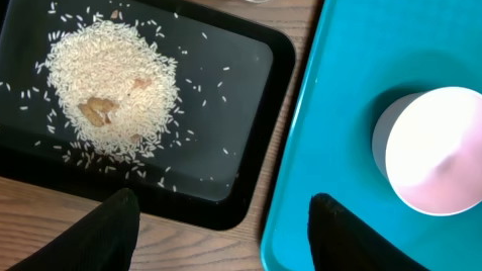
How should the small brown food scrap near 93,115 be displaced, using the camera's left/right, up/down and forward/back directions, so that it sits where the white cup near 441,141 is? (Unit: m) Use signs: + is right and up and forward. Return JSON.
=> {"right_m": 0.342, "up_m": -0.028, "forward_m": 0.026}
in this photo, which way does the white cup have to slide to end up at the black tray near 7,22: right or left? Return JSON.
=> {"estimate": "left"}
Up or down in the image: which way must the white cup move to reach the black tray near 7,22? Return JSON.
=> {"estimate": "up"}
